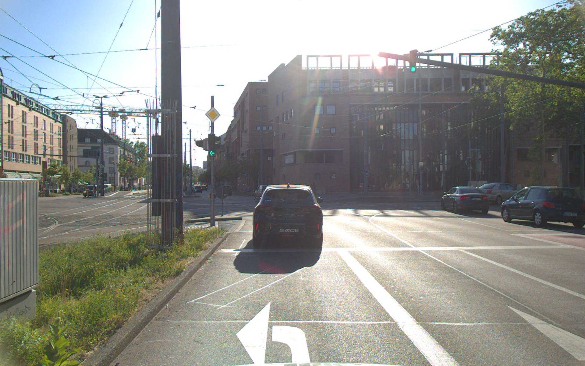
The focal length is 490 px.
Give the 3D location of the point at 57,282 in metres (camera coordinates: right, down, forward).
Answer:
(-3.30, 1.34, 6.78)

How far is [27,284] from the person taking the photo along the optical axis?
15.9 ft

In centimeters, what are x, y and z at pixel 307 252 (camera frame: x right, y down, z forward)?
(23, 153, 1081)

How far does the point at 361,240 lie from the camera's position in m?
13.2

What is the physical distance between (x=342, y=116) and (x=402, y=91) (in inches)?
396

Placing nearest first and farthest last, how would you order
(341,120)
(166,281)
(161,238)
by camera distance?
(166,281) → (161,238) → (341,120)

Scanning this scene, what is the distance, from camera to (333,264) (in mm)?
9370

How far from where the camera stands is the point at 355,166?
2940 inches

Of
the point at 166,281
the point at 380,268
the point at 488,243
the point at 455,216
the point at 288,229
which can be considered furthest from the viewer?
the point at 455,216

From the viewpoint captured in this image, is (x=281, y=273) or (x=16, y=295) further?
(x=281, y=273)

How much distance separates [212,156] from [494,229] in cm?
1012

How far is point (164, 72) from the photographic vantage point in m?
10.9

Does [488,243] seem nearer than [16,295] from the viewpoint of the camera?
No

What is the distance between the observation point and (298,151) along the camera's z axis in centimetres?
7629

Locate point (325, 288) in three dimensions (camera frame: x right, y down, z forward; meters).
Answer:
(0.41, 1.51, 7.16)

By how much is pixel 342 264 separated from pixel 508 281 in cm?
291

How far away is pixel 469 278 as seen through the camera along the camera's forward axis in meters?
8.13

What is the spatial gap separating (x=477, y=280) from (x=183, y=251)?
5.41m

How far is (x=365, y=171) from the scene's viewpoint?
66725 mm

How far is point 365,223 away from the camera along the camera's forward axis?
62.7 ft

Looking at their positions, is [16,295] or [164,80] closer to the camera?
[16,295]

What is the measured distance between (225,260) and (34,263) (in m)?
4.99

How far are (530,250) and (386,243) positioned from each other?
3.34m
